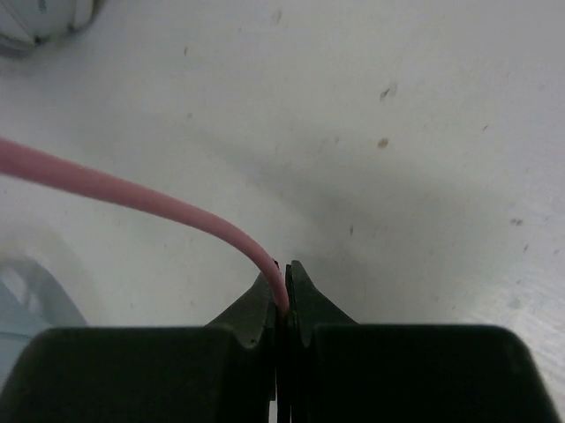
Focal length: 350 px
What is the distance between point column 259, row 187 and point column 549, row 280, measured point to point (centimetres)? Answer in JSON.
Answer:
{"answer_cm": 14.4}
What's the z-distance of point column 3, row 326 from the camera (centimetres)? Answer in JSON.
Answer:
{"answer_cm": 20.0}
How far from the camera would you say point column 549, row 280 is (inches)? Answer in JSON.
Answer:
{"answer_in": 5.6}
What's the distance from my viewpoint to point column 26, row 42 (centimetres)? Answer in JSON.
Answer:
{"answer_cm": 26.7}
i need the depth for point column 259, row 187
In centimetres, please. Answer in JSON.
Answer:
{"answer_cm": 20.1}
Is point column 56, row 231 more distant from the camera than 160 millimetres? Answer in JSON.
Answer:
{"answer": true}
